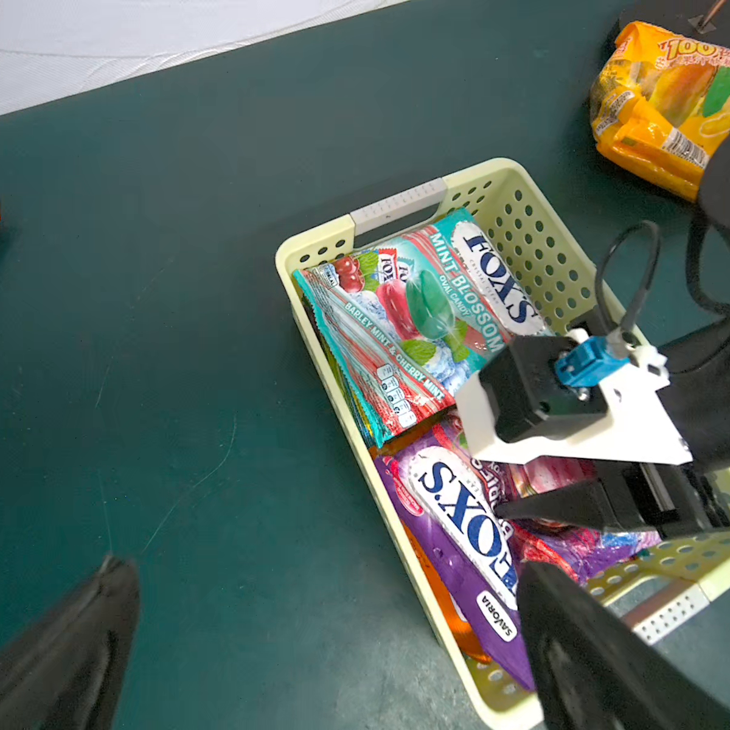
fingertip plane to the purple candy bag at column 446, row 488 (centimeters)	12.1
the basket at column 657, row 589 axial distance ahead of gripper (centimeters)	9.4
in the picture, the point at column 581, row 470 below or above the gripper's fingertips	above
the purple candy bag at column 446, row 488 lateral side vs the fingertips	right
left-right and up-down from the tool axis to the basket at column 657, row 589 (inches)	right: 7.6, then down: 5.4
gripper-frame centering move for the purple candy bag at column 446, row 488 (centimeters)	right: 7.0, then down: 8.9
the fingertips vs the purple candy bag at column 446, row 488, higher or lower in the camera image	lower
